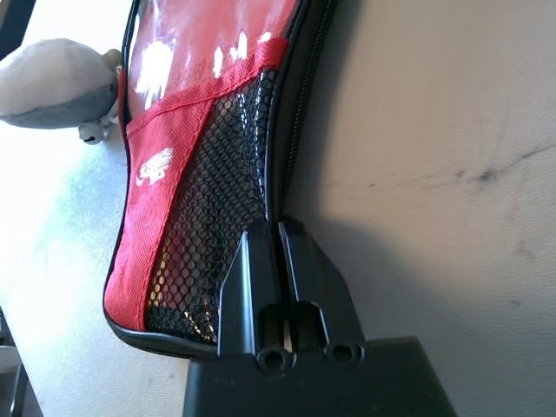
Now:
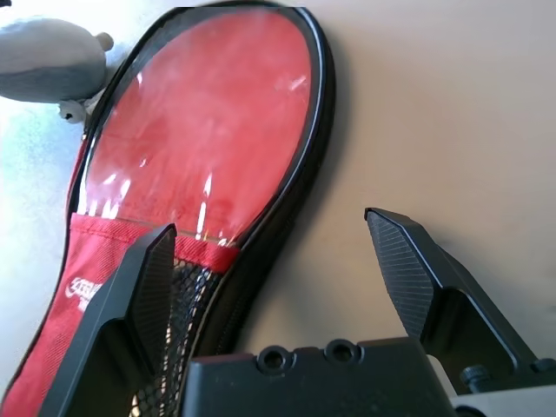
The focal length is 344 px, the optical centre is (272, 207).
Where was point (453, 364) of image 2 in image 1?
on the gripper
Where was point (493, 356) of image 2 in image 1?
on the gripper
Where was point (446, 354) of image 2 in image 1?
on the gripper
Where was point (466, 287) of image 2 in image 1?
on the gripper
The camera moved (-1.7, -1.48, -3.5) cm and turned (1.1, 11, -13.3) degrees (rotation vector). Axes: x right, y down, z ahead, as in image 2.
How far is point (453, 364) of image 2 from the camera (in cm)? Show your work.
In image 1: it moves with the camera, so can't triangulate
Estimated depth ≈ 8.7 cm
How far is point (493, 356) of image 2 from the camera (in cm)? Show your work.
In image 1: it moves with the camera, so can't triangulate
Estimated depth ≈ 7.1 cm
